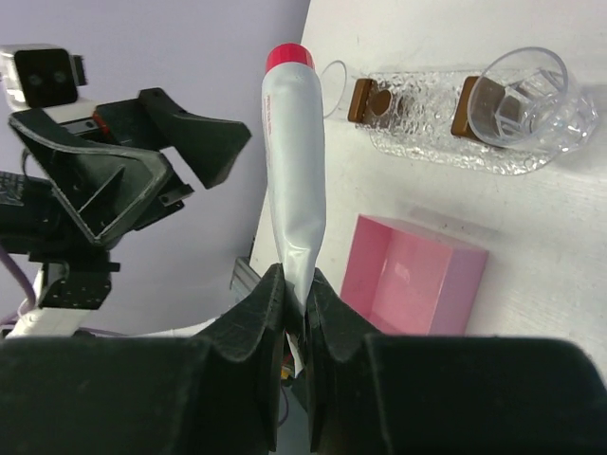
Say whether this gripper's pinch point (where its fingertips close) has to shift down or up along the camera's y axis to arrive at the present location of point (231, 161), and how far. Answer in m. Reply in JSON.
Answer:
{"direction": "up", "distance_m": 0.069}

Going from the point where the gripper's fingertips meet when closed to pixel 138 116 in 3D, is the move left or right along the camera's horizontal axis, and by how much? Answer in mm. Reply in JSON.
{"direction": "left", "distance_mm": 130}

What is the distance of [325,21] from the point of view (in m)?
0.721

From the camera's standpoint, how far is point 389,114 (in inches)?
19.35

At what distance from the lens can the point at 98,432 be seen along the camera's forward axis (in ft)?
0.092

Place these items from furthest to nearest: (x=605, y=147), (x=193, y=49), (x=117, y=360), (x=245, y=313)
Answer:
(x=193, y=49) → (x=605, y=147) → (x=245, y=313) → (x=117, y=360)

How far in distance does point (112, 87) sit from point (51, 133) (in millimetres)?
540

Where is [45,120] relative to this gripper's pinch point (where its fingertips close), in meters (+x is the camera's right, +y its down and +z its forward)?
(-0.166, -0.088, 0.094)

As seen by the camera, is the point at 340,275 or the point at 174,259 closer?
the point at 340,275

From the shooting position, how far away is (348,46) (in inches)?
25.93

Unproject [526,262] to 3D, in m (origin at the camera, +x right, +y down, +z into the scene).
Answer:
(0.235, 0.037, 0.386)

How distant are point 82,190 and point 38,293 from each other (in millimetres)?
207

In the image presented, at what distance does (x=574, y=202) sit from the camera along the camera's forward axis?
0.355 m

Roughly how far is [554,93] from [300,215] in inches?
14.20

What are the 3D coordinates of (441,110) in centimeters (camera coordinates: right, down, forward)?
(18.2, -15.0, 48.3)

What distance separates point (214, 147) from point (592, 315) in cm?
36.4

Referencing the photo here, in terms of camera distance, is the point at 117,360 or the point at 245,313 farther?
the point at 245,313

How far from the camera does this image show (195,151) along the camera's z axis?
0.298 metres

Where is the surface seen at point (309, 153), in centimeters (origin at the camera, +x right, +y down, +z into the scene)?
(0.3, -2.8, 14.5)

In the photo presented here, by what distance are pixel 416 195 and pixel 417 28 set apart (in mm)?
242

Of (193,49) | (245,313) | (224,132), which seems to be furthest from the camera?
(193,49)

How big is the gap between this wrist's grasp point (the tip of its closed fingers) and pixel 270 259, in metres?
0.681

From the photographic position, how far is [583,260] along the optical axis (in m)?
0.345

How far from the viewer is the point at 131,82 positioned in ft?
2.330

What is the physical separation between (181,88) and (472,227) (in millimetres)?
618

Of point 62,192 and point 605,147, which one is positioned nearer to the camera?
point 62,192

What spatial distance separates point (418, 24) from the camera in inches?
20.85
